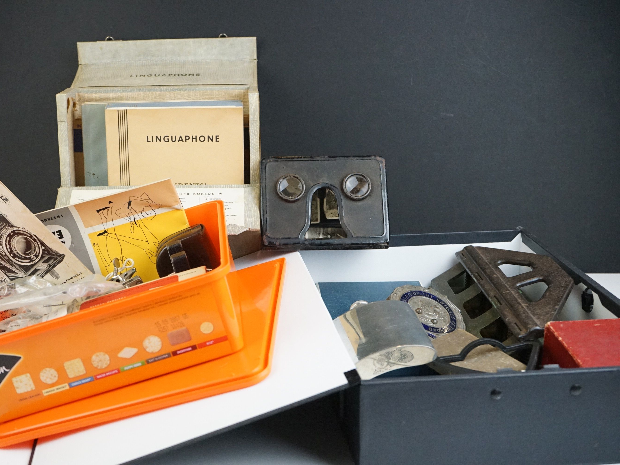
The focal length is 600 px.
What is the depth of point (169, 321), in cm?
43.3
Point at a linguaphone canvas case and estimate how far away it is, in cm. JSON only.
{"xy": [165, 85], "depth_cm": 68.3}
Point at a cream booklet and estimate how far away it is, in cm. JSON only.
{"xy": [175, 143], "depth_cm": 64.9}
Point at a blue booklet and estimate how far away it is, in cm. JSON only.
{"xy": [355, 293], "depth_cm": 64.8}
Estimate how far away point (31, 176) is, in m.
0.854
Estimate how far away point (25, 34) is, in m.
0.792
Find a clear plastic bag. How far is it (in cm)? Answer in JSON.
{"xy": [35, 305], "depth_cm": 46.3}
